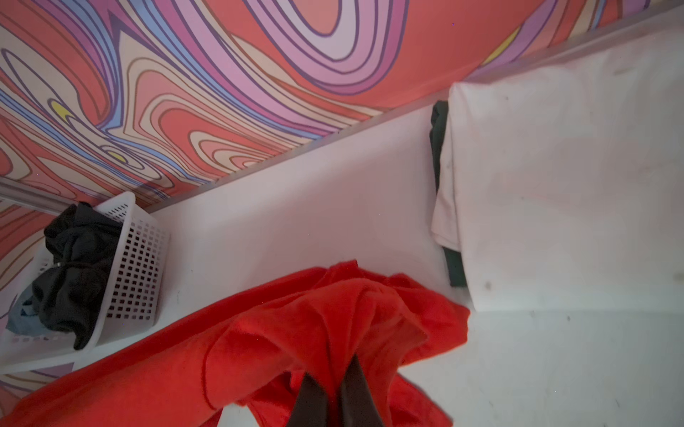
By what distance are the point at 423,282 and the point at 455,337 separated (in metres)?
0.06

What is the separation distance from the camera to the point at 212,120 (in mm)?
420

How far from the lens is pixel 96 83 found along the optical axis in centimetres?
35.6

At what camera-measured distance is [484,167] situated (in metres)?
0.25

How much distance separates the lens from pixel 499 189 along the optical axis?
0.805 feet

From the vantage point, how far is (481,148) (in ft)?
0.82

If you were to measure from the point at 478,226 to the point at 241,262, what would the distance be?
35.3cm

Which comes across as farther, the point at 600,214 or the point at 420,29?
the point at 420,29

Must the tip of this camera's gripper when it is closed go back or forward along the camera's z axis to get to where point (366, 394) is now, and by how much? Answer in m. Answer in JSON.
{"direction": "back", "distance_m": 0.029}

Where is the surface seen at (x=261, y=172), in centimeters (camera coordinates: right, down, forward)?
(-13.3, -7.4, 47.4)

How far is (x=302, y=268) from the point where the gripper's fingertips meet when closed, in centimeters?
26.8

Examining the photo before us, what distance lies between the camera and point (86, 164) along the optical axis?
50.1 centimetres

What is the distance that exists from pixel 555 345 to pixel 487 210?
12.6 centimetres

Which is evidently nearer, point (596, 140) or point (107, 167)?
point (596, 140)

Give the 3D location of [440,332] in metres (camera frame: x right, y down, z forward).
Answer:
(0.112, 0.112, 0.239)

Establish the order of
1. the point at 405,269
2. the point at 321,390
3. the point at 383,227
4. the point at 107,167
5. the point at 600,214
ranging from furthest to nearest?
the point at 107,167, the point at 383,227, the point at 405,269, the point at 600,214, the point at 321,390

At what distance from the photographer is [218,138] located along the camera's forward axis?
456mm

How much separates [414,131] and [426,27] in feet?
0.40

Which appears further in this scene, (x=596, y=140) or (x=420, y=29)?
(x=420, y=29)

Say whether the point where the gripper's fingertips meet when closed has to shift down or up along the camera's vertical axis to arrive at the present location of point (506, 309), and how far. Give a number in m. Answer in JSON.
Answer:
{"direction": "down", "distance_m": 0.036}

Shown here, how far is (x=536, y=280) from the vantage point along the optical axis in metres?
0.21

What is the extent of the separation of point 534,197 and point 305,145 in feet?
1.18

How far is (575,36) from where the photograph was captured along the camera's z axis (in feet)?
1.06

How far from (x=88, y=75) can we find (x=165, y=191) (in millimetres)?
287

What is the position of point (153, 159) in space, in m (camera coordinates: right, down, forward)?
(-0.362, -0.104, 0.495)

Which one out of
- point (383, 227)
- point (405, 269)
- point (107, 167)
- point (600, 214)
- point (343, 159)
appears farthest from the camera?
point (107, 167)

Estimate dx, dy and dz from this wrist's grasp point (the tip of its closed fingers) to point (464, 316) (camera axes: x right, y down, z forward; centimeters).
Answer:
(13.9, 4.9, 14.9)
